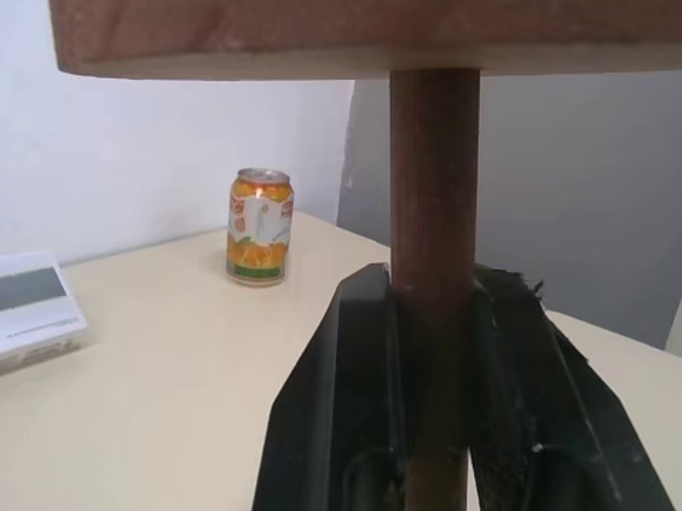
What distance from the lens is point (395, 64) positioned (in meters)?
0.06

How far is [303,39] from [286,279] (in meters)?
0.54

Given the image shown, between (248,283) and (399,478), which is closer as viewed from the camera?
(399,478)

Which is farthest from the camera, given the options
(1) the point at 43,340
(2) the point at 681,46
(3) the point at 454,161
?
(1) the point at 43,340

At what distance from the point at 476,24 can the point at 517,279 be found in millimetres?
47

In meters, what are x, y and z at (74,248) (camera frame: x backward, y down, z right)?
(-0.570, -0.007, -0.263)

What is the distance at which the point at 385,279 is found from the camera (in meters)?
0.09

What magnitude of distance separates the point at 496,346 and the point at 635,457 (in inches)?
0.76

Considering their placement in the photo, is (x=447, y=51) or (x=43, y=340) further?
(x=43, y=340)

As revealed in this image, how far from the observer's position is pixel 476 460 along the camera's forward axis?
0.08 m

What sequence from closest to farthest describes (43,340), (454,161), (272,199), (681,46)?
(681,46) < (454,161) < (43,340) < (272,199)

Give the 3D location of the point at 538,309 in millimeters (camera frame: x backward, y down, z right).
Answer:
(-77, 8, 27)

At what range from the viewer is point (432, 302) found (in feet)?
0.26

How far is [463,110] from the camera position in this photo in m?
0.07

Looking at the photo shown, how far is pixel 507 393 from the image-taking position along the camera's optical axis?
0.209 feet

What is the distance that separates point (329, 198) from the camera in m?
0.91

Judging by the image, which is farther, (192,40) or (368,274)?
(368,274)

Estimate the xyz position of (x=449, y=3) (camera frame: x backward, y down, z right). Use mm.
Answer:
(-47, -22, 9)

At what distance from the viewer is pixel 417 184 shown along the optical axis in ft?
0.25

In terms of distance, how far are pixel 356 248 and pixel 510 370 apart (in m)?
0.63

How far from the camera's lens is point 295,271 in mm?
611

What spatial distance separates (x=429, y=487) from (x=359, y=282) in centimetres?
3.4

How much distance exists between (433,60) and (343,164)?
33.06 inches
